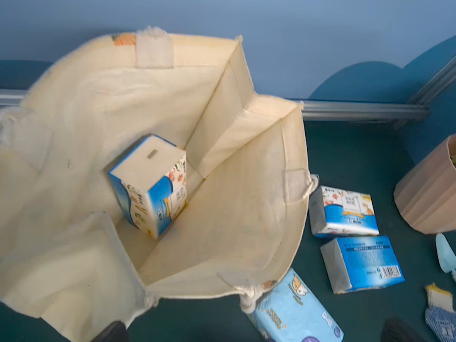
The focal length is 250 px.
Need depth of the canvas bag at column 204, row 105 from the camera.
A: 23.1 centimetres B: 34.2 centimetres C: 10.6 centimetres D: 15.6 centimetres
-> B
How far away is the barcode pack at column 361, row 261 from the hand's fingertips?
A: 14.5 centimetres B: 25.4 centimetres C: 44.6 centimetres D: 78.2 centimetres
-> C
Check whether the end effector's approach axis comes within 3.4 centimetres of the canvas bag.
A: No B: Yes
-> A
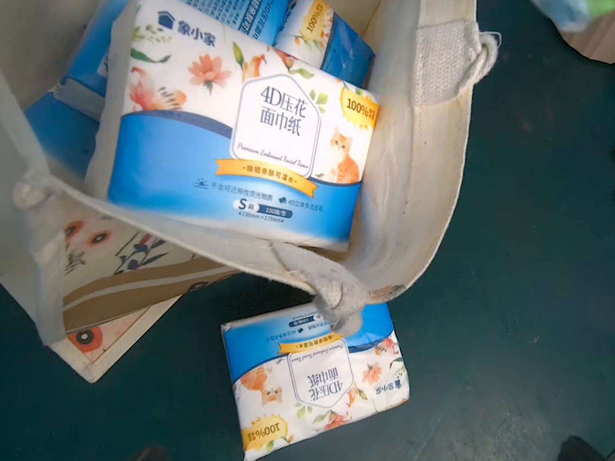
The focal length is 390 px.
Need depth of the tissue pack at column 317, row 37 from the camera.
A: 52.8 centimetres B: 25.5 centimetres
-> B
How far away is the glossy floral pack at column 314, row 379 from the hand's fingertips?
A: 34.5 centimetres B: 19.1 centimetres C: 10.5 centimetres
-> B
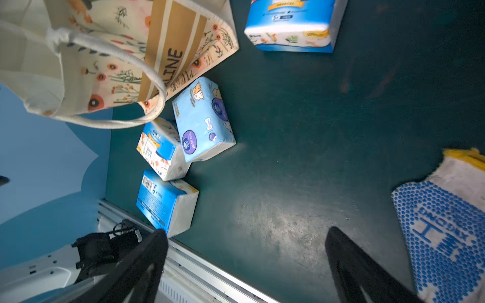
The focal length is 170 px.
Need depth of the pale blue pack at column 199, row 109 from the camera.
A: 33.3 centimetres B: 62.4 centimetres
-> A
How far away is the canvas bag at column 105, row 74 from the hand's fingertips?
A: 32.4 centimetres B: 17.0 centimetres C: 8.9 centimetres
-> A
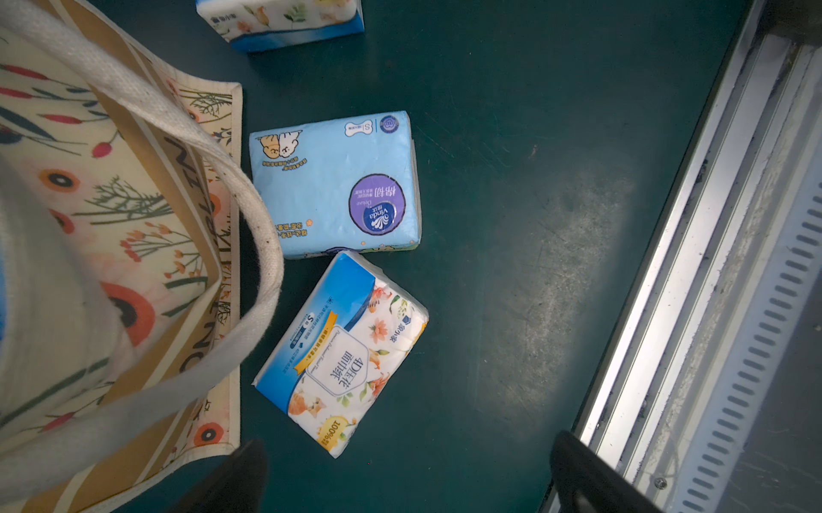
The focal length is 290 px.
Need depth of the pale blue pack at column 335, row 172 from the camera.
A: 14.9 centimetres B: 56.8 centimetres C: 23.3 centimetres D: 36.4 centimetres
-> C
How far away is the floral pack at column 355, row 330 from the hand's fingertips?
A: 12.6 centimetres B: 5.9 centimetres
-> A
